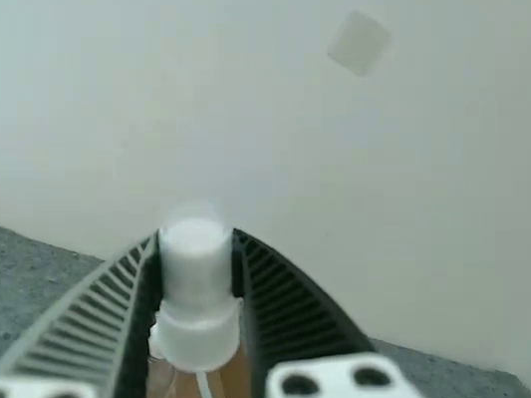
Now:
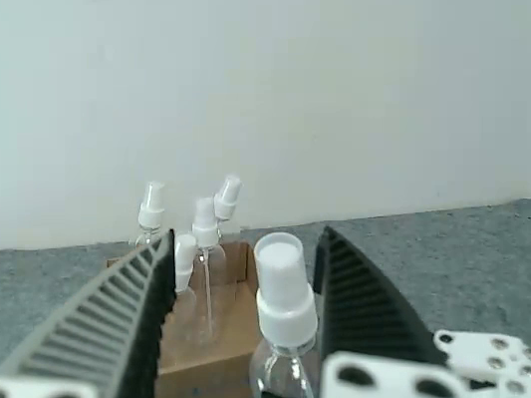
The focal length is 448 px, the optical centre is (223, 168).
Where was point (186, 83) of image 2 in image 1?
[236, 142]
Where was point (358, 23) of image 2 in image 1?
[415, 151]
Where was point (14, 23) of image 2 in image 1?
[106, 30]
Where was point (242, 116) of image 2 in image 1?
[275, 192]
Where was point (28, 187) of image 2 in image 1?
[51, 177]
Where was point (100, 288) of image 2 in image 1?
on the gripper
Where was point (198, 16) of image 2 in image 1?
[273, 89]
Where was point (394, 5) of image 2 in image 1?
[454, 149]
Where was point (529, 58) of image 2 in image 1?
out of view
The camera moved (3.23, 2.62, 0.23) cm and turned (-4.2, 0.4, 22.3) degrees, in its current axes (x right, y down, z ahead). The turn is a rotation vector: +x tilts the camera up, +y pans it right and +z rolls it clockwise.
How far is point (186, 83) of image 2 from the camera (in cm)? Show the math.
Match in image 1: (236, 142)
Lens distortion: small
Corrected for the turn = (236, 142) rotated by (4.2, -0.4, -22.3) degrees = (216, 107)
Shift in x = 216 - 186 = 30 px
Pixels from centre = 216 - 223 = -7 px
Depth = (focal length * move right - pixels from centre * move ahead) / shift = (448 * 3.23 - (-7) * 0.23) / 30 = (1447.04 - (-1.61)) / 30 = 1448.65 / 30 = 48.3 cm
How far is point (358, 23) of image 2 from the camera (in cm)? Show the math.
Match in image 1: (415, 151)
Lens distortion: small
Corrected for the turn = (415, 151) rotated by (4.2, -0.4, -22.3) degrees = (386, 47)
Shift in x = 386 - 358 = 28 px
Pixels from centre = 386 - 223 = 163 px
Depth = (focal length * move right - pixels from centre * move ahead) / shift = (448 * 3.23 - 163 * 0.23) / 28 = (1447.04 - 37.49) / 28 = 1409.55 / 28 = 50.3 cm
